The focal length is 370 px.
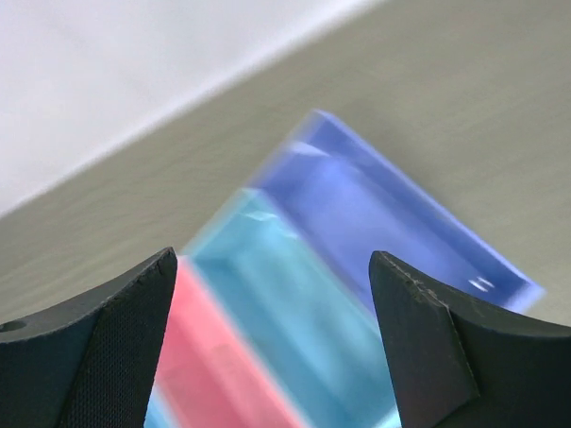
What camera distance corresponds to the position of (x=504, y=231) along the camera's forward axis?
0.892ft

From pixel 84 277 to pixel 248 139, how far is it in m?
0.242

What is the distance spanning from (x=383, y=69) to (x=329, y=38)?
0.222 ft

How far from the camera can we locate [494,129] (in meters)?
0.289

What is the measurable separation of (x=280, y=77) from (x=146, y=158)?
6.87 inches

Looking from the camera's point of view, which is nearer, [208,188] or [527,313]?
[527,313]

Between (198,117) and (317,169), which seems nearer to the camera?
(317,169)

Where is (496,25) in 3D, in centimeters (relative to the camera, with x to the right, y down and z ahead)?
(17.6, -15.7, 30.5)

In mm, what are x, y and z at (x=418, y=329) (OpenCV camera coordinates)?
(37, 32, 102)

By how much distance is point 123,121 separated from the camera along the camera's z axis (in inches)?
15.45

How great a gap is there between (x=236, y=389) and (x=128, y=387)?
244mm

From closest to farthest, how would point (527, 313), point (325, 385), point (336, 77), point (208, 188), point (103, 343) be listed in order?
1. point (103, 343)
2. point (527, 313)
3. point (325, 385)
4. point (336, 77)
5. point (208, 188)

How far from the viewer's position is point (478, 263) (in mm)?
270

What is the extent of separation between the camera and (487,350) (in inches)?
2.71

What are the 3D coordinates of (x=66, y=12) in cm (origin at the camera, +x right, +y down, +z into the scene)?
(-16.1, -14.8, 26.9)

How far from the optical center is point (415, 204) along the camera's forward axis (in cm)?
29.5

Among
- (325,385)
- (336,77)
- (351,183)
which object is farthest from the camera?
(336,77)

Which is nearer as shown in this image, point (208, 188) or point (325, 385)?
point (325, 385)

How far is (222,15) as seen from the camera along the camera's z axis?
1.021ft

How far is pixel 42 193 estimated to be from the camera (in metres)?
0.466

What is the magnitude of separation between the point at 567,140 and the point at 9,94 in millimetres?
453

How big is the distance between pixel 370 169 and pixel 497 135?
10.1 cm

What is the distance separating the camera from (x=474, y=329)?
7.4cm
